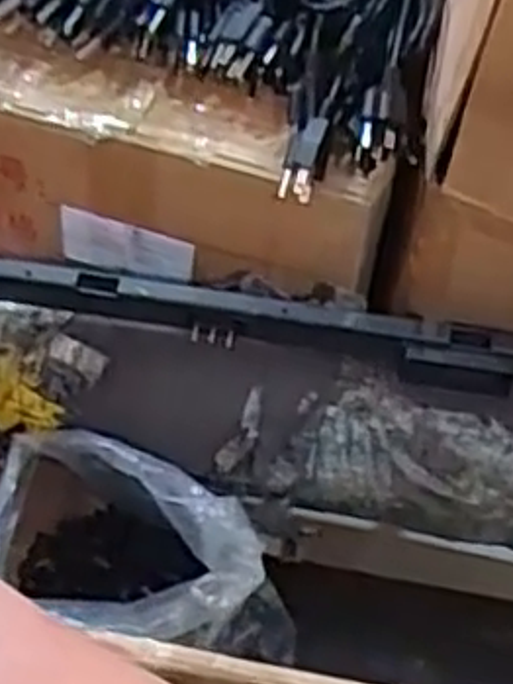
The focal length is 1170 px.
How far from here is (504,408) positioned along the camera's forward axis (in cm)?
74.6

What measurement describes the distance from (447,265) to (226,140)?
0.557ft

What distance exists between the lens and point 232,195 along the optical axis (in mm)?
774

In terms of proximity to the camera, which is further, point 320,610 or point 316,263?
point 320,610

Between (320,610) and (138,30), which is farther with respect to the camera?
(320,610)

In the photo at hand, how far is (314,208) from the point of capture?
758 millimetres

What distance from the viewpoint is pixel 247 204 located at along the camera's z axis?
0.776 metres

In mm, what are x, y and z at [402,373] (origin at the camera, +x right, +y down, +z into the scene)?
(94, 20, 748)

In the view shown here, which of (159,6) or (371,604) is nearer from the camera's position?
(159,6)

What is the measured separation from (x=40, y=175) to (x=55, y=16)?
0.358 feet

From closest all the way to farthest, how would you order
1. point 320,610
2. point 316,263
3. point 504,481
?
point 504,481, point 316,263, point 320,610

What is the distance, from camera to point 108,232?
85.6 cm

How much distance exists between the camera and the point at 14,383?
30.51 inches

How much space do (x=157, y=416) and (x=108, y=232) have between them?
0.158 metres

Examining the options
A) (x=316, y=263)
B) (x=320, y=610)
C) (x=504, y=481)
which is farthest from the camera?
(x=320, y=610)

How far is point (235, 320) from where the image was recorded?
74.4cm

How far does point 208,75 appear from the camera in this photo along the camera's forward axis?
814 millimetres

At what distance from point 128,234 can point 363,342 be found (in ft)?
0.689

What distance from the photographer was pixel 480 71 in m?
0.652

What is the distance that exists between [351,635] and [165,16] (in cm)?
48.1

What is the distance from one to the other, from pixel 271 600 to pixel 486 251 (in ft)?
0.980

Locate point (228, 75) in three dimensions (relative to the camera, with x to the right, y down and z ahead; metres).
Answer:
(-0.019, -0.184, 0.808)

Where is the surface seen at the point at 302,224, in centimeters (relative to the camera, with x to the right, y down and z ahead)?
(3.1, -7.8, 77.3)
